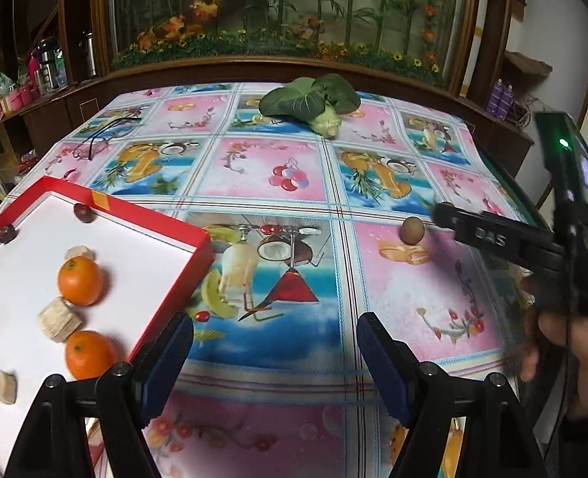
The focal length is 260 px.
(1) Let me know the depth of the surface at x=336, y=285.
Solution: 7.1 in
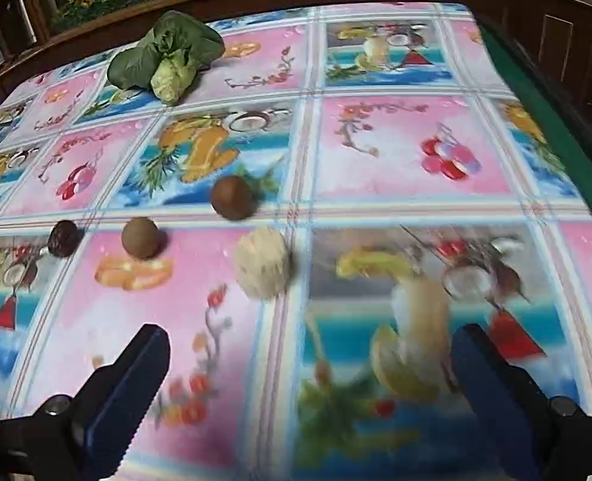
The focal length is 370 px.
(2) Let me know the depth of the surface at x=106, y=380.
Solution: 3.1 in
